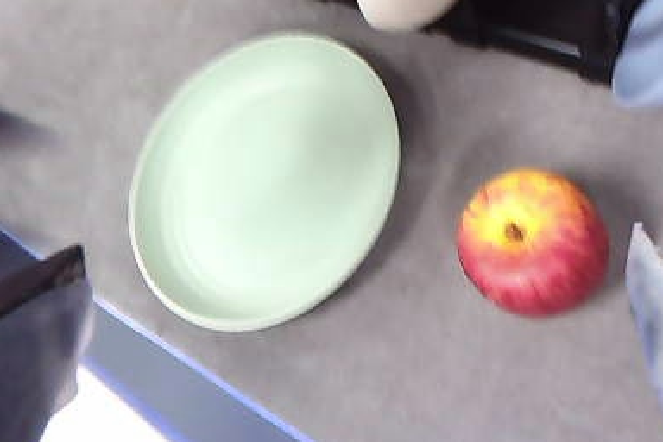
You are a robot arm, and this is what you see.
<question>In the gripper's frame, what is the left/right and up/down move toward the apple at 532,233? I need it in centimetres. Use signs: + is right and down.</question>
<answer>[+7.9, +11.2]</answer>
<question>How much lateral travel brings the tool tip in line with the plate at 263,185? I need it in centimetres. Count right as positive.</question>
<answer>-6.9</answer>
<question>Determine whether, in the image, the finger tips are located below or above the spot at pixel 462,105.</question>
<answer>below</answer>
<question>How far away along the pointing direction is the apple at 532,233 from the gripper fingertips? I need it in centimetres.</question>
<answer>20.9</answer>
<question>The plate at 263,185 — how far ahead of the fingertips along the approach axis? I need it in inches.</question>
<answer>14.0</answer>
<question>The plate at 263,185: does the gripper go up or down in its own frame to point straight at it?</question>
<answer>down</answer>
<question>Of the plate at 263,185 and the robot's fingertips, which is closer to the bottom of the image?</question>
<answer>the robot's fingertips</answer>
